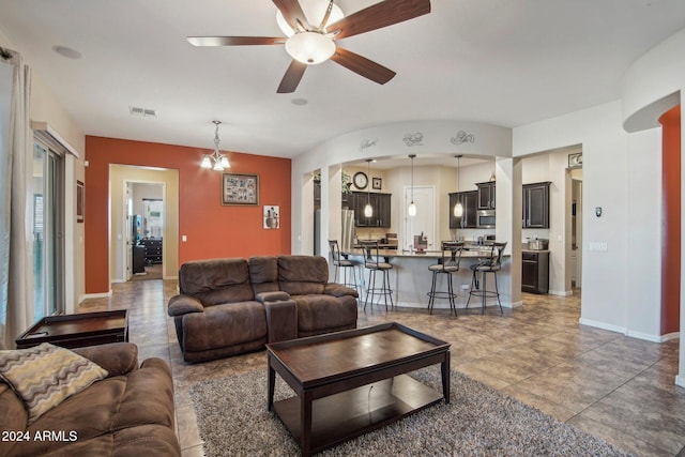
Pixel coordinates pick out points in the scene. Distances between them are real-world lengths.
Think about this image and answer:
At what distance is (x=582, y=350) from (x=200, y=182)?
6.80 meters

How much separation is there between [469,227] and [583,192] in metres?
3.82

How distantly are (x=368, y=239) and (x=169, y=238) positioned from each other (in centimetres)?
504

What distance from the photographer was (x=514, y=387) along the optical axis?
2.72m

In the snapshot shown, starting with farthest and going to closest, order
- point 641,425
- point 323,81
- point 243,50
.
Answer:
point 323,81 > point 243,50 > point 641,425

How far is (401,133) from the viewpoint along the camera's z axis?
17.8 ft

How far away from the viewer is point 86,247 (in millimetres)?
6086

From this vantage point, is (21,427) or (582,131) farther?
(582,131)

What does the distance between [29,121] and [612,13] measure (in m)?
5.02

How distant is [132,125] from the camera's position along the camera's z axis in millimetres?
5516

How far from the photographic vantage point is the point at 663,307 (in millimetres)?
3928

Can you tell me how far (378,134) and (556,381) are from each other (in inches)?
162

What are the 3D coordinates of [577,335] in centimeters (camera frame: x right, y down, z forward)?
(282, 128, 412)

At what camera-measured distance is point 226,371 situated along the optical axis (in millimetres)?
3041

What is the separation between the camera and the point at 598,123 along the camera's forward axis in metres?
4.46

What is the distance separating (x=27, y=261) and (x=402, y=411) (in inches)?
127

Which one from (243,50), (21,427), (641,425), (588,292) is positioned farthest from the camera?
(588,292)

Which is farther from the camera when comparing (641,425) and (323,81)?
(323,81)

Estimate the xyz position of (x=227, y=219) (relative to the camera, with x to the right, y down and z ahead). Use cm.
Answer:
(-246, -18, 735)

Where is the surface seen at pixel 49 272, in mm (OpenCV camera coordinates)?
(-3899, 584, 4582)

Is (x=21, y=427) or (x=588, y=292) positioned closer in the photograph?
(x=21, y=427)

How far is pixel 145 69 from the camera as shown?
3533 millimetres

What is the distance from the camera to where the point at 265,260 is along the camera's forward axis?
4199 millimetres
